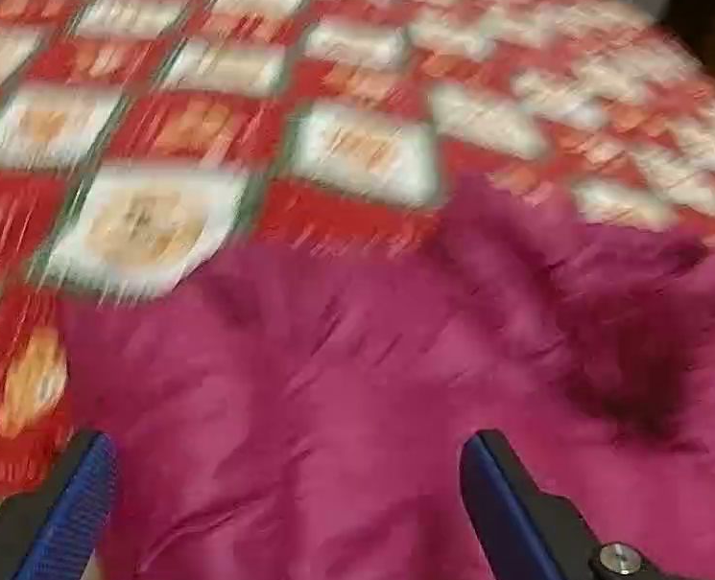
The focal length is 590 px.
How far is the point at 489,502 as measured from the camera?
108mm

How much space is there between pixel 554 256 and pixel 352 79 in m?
0.250

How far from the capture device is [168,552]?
0.437 ft

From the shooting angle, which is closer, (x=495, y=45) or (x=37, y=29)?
(x=37, y=29)

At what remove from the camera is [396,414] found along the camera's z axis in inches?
7.32

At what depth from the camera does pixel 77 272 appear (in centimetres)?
24.1

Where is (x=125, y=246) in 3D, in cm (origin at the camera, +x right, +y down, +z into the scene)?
(-10.6, -2.0, 25.8)

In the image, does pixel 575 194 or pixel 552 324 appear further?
pixel 575 194

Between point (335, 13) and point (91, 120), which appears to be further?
point (335, 13)

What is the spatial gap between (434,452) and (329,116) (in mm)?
261

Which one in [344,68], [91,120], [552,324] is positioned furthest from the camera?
[344,68]

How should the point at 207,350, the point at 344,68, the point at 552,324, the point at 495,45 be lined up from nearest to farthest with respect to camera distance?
the point at 207,350, the point at 552,324, the point at 344,68, the point at 495,45

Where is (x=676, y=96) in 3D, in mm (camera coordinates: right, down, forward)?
(398, -232, 630)

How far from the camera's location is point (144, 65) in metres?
0.384

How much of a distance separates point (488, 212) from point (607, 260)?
5.7cm

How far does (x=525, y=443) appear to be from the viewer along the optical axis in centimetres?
19.7

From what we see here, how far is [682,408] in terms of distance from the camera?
0.717 ft

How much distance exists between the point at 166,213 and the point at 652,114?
51.2 centimetres

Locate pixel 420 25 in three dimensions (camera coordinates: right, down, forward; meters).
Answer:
(0.069, -0.265, 0.556)

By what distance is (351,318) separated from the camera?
0.216 m

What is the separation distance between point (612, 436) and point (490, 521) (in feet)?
0.458

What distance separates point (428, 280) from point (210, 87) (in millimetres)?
224

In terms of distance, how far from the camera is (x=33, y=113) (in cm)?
31.8
